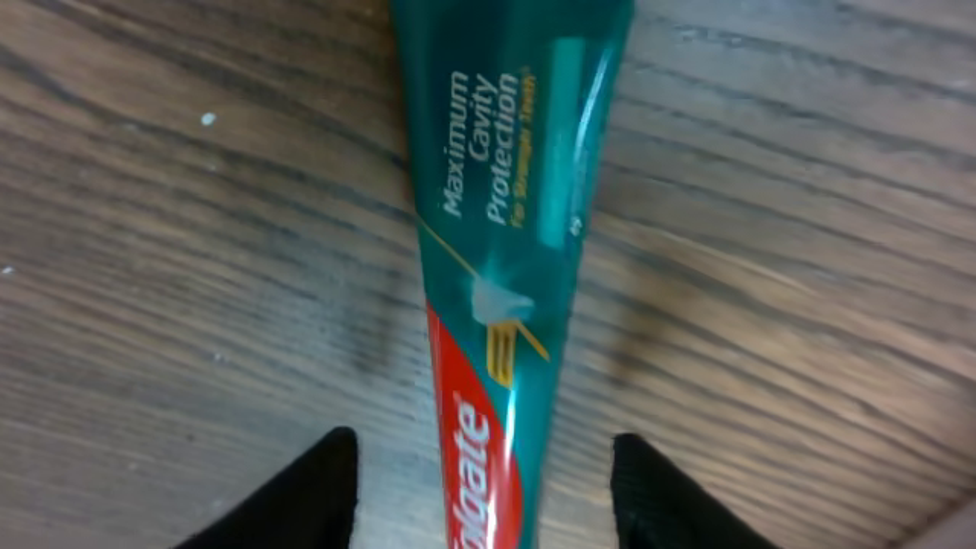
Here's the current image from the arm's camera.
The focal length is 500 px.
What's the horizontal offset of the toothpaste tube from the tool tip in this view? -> right 0.3 centimetres
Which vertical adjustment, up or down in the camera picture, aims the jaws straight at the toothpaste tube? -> up
